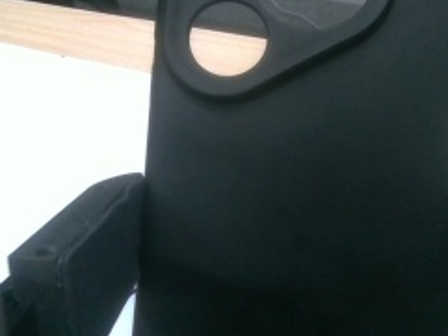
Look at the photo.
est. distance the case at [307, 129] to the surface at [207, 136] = 22 millimeters.
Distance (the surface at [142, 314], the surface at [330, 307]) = 41 millimeters.
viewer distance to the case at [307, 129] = 85 millimeters.
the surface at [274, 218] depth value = 86 millimeters.
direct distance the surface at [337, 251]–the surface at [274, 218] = 15 millimeters.
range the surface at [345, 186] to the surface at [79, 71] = 360 millimeters.
